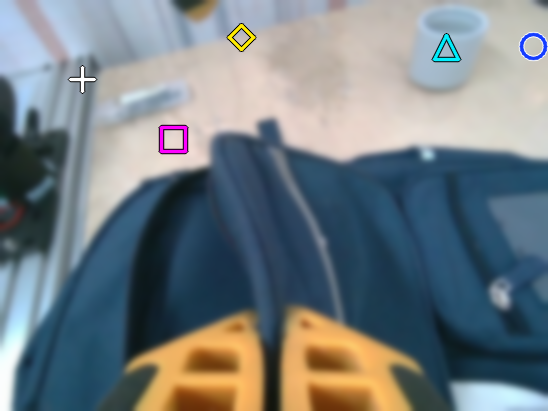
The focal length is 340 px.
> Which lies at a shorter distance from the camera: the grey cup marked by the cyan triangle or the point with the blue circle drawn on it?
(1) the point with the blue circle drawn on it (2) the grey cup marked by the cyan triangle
2
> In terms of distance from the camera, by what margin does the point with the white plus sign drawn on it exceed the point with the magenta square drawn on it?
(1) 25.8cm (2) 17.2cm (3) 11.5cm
3
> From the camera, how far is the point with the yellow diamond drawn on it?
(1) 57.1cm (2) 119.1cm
1
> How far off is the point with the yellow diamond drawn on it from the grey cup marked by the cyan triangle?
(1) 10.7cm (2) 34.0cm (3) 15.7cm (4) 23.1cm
2
